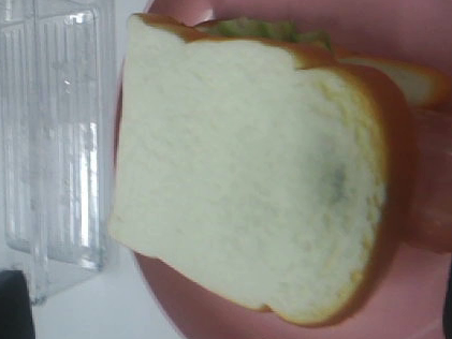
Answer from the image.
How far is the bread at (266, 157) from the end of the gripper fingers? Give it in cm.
7.8

